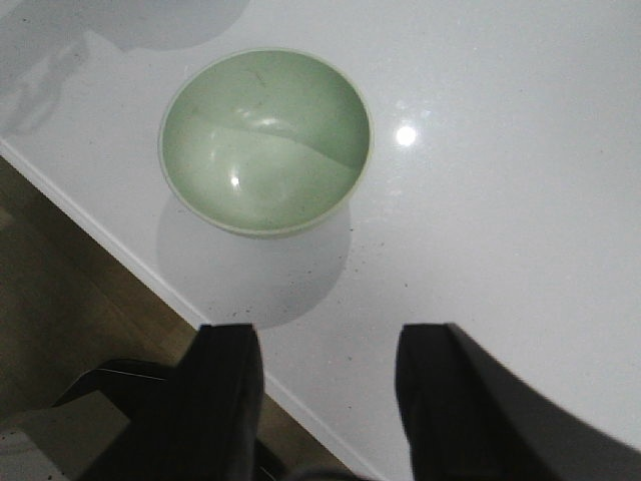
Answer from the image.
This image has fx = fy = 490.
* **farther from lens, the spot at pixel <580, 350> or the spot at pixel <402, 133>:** spot at pixel <402, 133>
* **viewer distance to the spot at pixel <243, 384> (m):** 0.096
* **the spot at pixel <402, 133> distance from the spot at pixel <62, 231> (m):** 0.955
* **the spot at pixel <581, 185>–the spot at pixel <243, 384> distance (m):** 0.343
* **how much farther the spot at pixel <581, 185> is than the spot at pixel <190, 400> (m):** 0.274
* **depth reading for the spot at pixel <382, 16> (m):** 0.420
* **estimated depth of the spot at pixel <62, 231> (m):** 1.095
